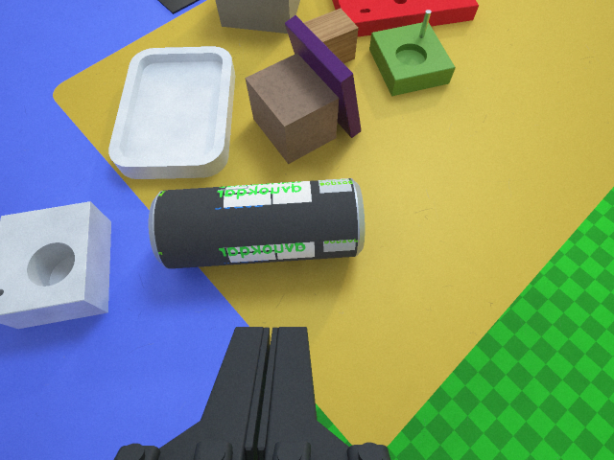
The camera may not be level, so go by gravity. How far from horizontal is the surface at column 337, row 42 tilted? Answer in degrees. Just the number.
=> 89
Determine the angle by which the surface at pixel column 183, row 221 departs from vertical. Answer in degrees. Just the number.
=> 72
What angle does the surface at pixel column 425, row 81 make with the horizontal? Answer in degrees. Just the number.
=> 90
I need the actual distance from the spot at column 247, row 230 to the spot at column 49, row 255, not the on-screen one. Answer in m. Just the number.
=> 0.141
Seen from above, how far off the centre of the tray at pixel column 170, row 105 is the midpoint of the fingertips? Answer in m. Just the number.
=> 0.240
